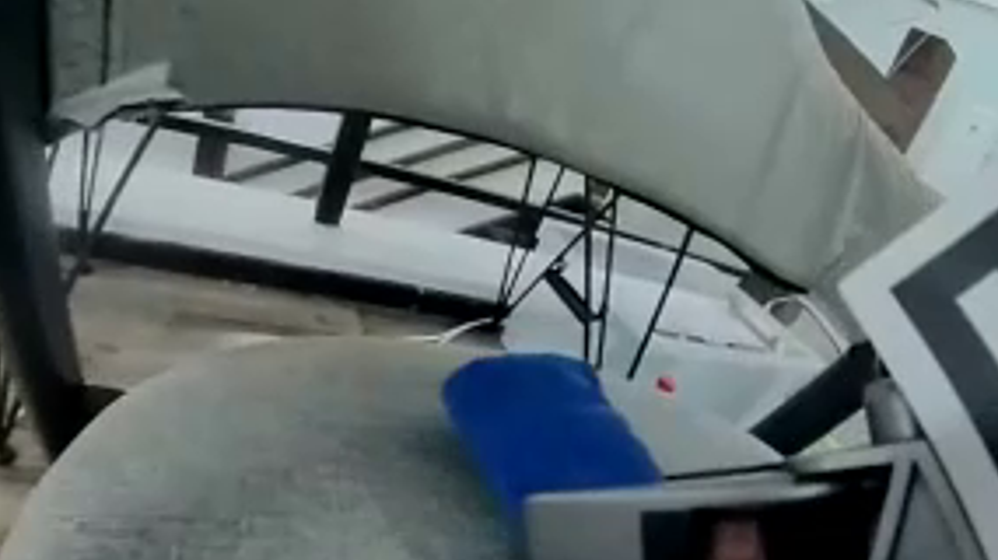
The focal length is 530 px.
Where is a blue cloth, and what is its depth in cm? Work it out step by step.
Location: (537, 418)
Edge pixels: (479, 471), (603, 397)
Size in pixels = √((603 − 479)² + (471 − 397)²) = 144 px
Real size ≈ 5.3 cm
Distance from the camera = focal length × real size / size in pixels = 530 × 5.3 / 144 = 19.5 cm
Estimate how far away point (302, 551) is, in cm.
14.6
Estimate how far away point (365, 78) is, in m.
0.262
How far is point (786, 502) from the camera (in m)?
0.092
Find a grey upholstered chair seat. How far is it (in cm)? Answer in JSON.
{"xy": [257, 474], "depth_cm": 16.6}
